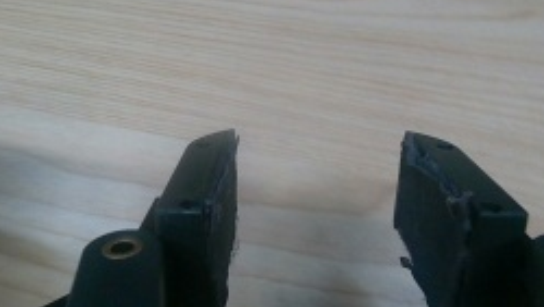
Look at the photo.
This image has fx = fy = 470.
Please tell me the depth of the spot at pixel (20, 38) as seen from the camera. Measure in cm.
17.6 centimeters.
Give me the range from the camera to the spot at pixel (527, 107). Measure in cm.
16.5 centimeters.
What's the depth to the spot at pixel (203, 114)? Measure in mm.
158 millimeters.
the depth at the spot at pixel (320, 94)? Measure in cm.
16.5 centimeters.
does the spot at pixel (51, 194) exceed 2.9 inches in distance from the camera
Yes.
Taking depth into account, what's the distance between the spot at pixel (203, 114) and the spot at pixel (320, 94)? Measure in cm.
4.1 centimeters.
